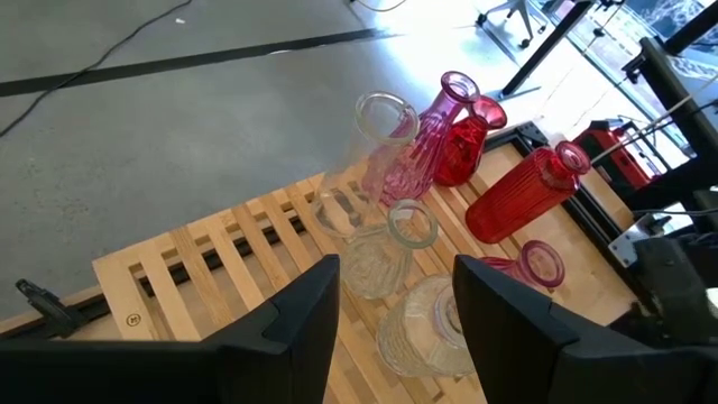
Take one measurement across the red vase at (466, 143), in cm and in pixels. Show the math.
Actual size ~ 11.2 cm
Edge pixels: (439, 184), (494, 101)
Size in pixels = sqrt((494 - 439)**2 + (184 - 101)**2) = 100 px
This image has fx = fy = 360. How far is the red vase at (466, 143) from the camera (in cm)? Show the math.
Distance from the camera = focal length * actual size / size in pixels = 360 * 11.2 / 100 = 40.3 cm
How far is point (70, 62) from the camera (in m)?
1.540
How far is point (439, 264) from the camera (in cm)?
37.9
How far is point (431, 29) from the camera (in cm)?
263.5
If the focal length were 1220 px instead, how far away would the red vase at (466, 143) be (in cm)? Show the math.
Distance from the camera = focal length * actual size / size in pixels = 1220 * 11.2 / 100 = 136.6 cm
